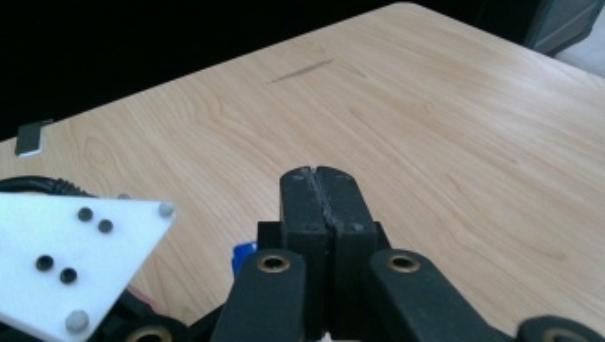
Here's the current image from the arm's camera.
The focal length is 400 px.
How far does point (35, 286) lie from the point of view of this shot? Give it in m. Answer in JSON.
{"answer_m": 0.101}
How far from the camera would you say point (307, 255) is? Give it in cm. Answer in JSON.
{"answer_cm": 8.0}
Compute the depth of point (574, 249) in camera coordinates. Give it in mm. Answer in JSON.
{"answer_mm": 276}
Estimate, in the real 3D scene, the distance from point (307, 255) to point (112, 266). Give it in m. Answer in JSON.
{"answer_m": 0.071}
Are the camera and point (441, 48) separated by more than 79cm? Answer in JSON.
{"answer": false}
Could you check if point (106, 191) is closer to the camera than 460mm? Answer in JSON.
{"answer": true}
